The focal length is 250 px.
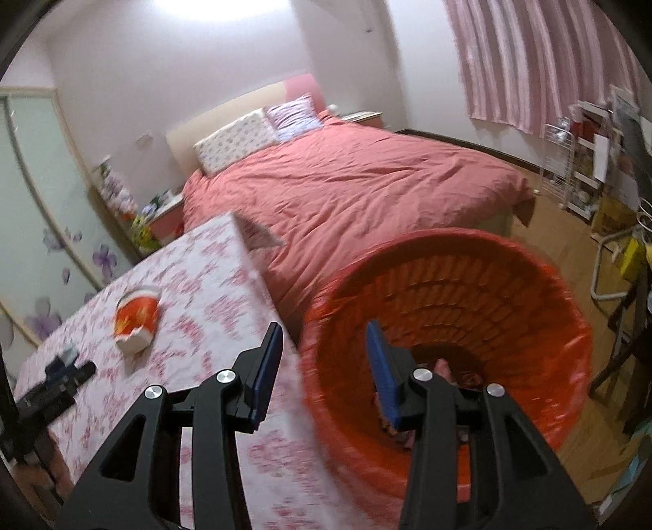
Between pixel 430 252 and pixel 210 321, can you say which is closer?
pixel 210 321

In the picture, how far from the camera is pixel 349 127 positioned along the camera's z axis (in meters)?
1.72

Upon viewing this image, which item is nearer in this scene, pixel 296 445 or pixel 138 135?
pixel 296 445

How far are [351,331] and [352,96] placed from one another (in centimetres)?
271.9

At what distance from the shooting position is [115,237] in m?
1.71

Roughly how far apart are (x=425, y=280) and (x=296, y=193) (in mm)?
872

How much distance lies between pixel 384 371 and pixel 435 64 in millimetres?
2871

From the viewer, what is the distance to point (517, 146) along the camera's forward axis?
1563mm

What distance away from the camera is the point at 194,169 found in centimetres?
187.0

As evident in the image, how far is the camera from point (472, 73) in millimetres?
1454

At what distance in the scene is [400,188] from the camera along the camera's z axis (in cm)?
84.5

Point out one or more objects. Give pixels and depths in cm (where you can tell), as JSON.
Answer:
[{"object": "pink cover", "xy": [346, 184], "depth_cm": 101.0}, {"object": "orange trash basket", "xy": [469, 285], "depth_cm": 28.2}, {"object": "pink curtain", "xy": [530, 61]}]

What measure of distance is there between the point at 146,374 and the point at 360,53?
9.972 ft

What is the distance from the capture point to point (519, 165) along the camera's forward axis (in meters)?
1.64

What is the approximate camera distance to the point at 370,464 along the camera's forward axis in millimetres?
125

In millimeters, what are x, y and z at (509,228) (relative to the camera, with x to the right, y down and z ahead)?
(893, -181, 977)

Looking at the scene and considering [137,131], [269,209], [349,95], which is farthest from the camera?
[349,95]

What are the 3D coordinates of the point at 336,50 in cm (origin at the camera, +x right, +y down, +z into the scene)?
(10.1, -220.2, 187.4)
